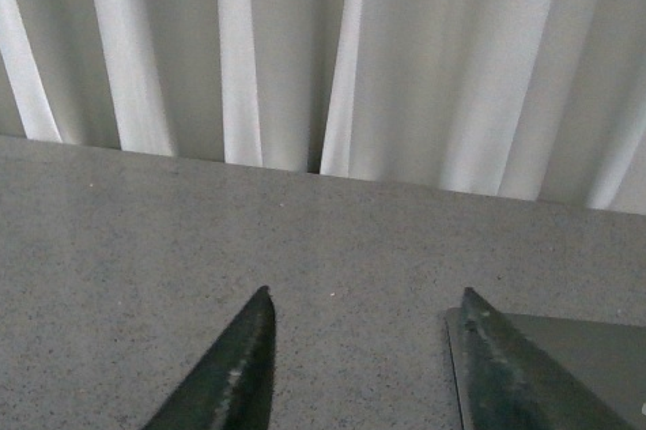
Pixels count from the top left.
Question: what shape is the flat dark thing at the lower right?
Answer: It looks rectangular, though part of it is cut off by the frame.

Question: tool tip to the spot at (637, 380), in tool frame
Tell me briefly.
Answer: Shift 25.5 cm right, 27.8 cm down and 22.2 cm forward.

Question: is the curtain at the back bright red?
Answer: no, it's whitish grey

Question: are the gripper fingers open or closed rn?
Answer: The gripper fingers are open, with a gap between them.

